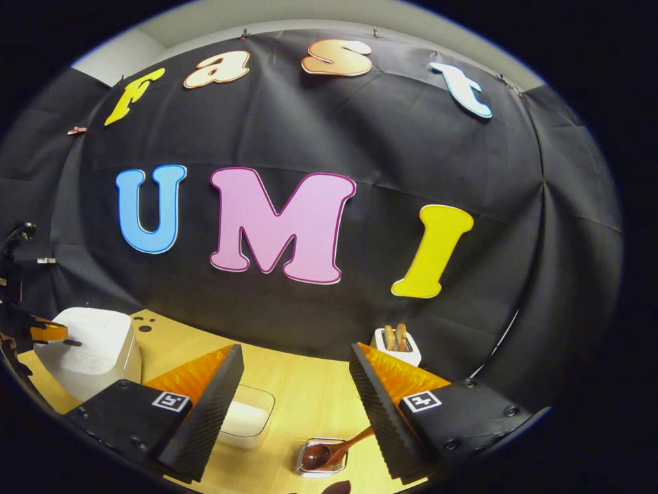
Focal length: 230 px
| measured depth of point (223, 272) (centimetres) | 55.9 |
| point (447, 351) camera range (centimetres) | 58.2 |
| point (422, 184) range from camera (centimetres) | 49.7 |
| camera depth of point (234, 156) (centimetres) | 47.2 |
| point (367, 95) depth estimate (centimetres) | 43.5 |
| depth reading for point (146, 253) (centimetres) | 53.8 |
